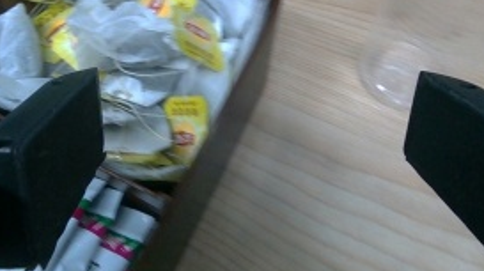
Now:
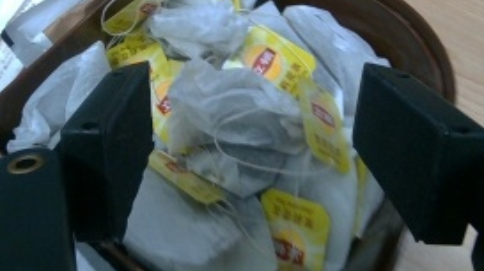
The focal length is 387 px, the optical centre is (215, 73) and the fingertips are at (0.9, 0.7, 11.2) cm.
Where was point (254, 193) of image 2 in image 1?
[156, 103]
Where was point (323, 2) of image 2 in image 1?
out of view
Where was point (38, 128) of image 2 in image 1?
out of view
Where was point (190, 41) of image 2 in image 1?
out of view
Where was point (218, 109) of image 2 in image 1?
[113, 35]
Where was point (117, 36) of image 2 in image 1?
[40, 4]
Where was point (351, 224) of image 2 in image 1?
[223, 103]
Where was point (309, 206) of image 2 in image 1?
[194, 99]
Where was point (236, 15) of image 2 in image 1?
out of view
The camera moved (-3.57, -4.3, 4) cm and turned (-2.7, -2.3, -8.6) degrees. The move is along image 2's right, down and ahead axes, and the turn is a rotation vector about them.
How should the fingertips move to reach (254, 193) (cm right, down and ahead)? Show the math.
In image 1: (156, 103)
Lens distortion: small
With the camera's turn undone = (156, 103) rotated by (2.7, 2.3, 8.6) degrees = (169, 77)
Parallax in y = 77 - 193 = -116 px
Pixels from centre = 77 - 73 = 4 px
Depth = (focal length * move down - pixels from centre * move ahead) / parallax = (387 * (-4.3) - 4 * 4) / (-116) = (-1664.1 - 16) / (-116) = -1680.1 / (-116) = 14.5 cm
Right of the camera = (x - centre x) * depth / focal length = (254 - 215) * 14.5 / 387 = 1.5 cm
Down from the camera = (y - centre y) * depth / focal length = (193 - 73) * 14.5 / 387 = 4.5 cm
Offset = (right, down, depth) - fingertips = (1.5, 4.5, 14.5) - (0.9, 0.7, 11.2) = (0.6, 3.8, 3.3) cm
Is that point where the fingertips would close? no
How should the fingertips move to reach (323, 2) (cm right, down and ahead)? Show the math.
In image 1: out of view, so can't triangulate
Depth by eye: about 15.8 cm
Right of the camera = (x - centre x) * depth / focal length = (323 - 215) * 15.8 / 387 = 4.4 cm
Down from the camera = (y - centre y) * depth / focal length = (2 - 73) * 15.8 / 387 = -2.9 cm
Offset = (right, down, depth) - fingertips = (4.4, -2.9, 15.8) - (0.9, 0.7, 11.2) = (3.5, -3.6, 4.6) cm
Is that point where the fingertips would close? no
